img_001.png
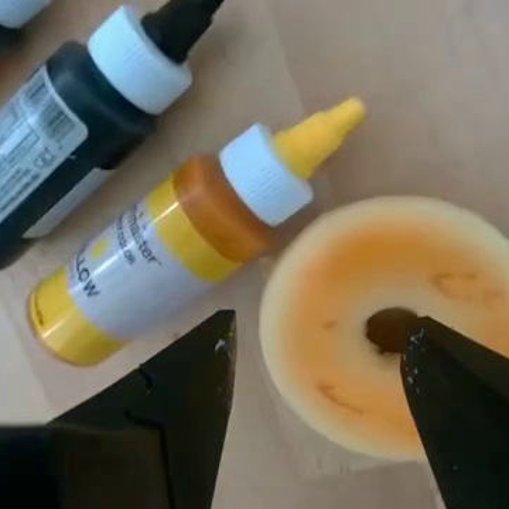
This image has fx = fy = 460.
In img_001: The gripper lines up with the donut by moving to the right.
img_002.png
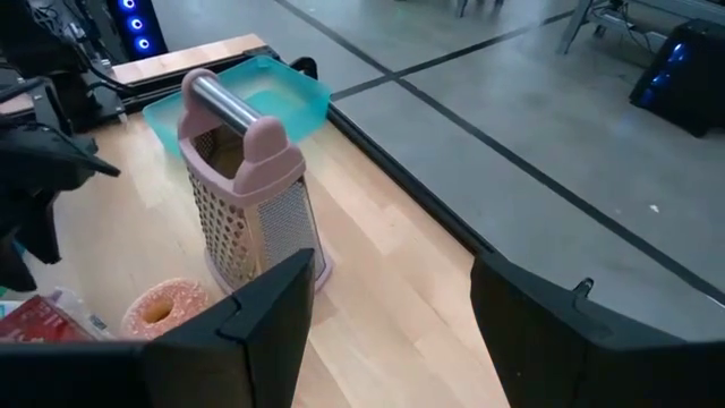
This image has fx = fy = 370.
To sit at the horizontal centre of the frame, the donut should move right.
